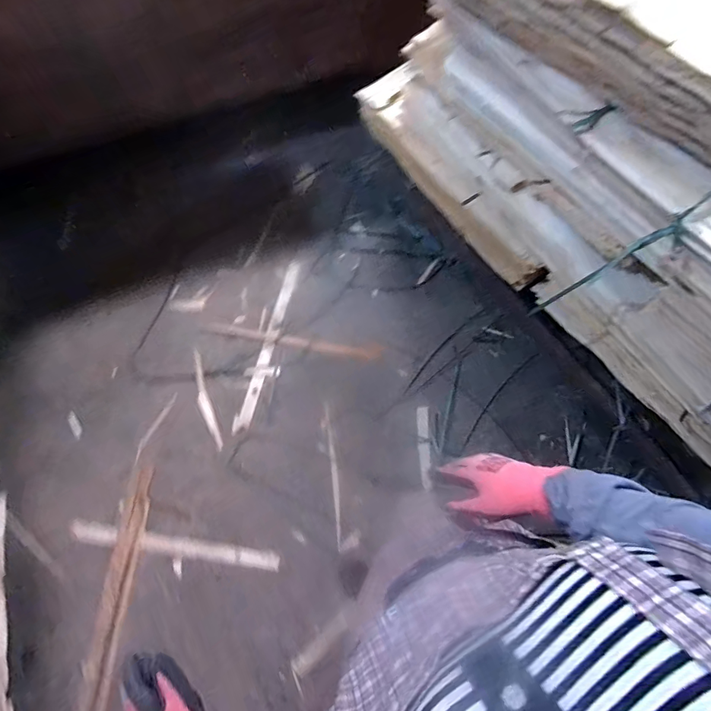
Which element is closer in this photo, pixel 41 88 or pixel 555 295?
pixel 555 295

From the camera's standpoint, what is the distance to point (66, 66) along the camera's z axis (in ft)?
4.295

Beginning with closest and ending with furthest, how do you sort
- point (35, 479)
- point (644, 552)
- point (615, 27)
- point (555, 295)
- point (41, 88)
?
1. point (644, 552)
2. point (615, 27)
3. point (555, 295)
4. point (35, 479)
5. point (41, 88)

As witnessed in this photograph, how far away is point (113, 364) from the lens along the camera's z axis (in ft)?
4.479

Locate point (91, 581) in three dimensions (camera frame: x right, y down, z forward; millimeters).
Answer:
(-723, 619, 1141)

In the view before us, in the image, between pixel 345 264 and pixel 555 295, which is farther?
pixel 345 264

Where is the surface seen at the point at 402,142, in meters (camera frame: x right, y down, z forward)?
(0.123, -0.555, 1.089)

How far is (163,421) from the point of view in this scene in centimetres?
131.8

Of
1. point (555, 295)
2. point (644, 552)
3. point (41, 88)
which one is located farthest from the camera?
point (41, 88)

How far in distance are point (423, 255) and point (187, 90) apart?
1.011 meters

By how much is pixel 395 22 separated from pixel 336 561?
5.561 feet

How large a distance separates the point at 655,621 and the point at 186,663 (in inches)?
49.80

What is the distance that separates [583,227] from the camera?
83.9 centimetres

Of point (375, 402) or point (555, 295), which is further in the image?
point (375, 402)

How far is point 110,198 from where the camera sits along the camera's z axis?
4.906 ft

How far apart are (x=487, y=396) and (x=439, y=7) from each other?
101.3cm

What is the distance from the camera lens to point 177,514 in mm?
1249

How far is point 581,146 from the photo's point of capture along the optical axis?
70.5 centimetres

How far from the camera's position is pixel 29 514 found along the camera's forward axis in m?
1.079

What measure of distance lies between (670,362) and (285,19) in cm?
149.6

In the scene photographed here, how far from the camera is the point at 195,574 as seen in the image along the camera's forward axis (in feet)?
3.918

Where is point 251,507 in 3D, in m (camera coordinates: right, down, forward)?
(-0.312, 0.459, 1.259)

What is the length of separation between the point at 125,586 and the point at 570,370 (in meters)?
1.411
